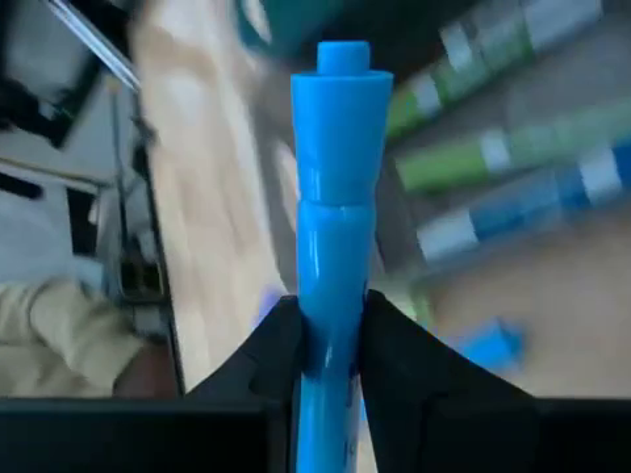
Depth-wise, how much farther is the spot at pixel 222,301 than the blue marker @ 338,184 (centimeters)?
roughly 27.7 cm

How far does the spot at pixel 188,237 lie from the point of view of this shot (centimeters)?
roughly 40.8 cm

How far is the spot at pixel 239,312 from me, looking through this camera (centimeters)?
roughly 34.0 cm

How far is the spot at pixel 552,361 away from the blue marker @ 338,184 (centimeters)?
roughly 16.0 cm

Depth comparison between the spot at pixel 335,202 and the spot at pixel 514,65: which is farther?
the spot at pixel 514,65

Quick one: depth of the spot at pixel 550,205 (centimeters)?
roughly 19.2 cm

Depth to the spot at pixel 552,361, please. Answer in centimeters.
roughly 18.9 cm

